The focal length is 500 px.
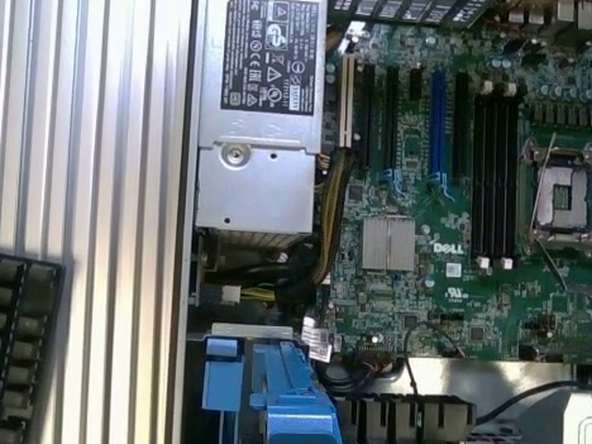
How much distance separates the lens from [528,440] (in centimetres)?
37.7

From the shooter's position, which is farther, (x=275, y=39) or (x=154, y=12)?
(x=154, y=12)

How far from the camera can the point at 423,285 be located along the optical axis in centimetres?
42.0

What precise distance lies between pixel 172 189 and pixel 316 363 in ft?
0.628

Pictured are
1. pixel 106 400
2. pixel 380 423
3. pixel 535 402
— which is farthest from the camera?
pixel 106 400

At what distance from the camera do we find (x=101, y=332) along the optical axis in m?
0.404

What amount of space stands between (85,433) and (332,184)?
0.290 meters

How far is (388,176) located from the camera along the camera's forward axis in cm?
42.0

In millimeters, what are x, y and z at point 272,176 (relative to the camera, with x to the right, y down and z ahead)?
(-13, -24, 267)

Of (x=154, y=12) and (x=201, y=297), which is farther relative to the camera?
(x=154, y=12)

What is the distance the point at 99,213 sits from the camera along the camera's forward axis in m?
0.414

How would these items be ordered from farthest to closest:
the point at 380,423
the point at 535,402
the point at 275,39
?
the point at 535,402
the point at 380,423
the point at 275,39

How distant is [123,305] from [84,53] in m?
0.220

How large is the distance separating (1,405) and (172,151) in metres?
0.245

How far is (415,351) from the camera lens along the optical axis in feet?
1.356

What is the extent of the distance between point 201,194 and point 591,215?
0.357 m

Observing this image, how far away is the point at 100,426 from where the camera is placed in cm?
39.6

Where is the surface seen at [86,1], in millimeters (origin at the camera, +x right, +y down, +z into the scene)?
(-183, -192, 432)

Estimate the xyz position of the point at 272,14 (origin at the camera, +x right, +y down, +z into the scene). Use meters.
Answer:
(-0.013, -0.112, 0.277)

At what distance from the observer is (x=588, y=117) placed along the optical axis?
456 millimetres

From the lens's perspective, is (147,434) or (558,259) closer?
(147,434)

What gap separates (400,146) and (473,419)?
222 millimetres

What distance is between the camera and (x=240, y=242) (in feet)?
1.080
